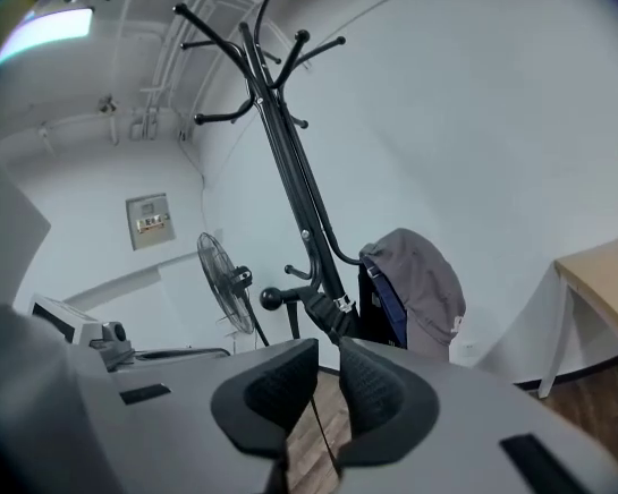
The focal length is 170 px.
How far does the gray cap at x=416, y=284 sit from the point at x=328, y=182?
0.713 meters
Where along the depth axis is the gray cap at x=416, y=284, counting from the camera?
0.217 meters
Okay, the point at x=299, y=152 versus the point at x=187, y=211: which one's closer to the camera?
the point at x=299, y=152
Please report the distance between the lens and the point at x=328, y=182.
0.820 meters
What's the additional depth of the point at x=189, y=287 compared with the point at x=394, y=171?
0.872 meters
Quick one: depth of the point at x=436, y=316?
0.200 meters
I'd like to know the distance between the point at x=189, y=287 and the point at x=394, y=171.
1.871 meters
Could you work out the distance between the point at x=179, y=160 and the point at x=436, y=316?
2.383 meters
